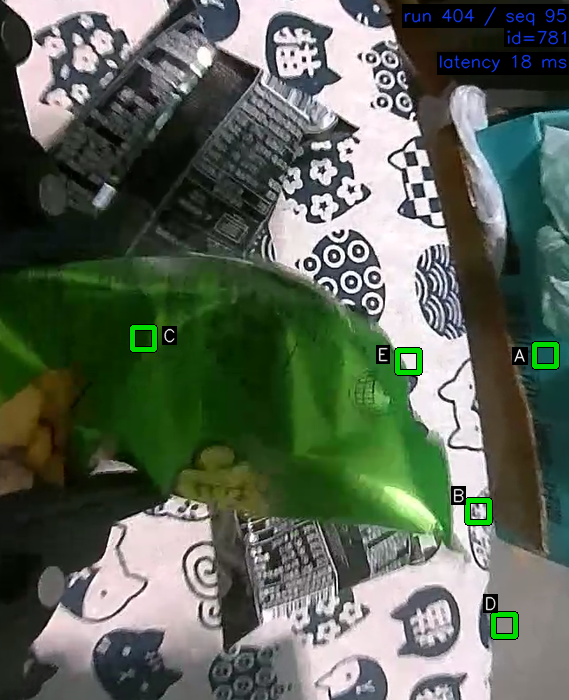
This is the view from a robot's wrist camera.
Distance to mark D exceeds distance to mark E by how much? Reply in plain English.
That's about 590mm.
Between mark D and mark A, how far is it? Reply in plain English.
Approximately 713mm.
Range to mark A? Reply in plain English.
325mm or so.
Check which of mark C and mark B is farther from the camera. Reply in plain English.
Mark B, I'd say.
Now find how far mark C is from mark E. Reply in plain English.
Straight line: 150mm.
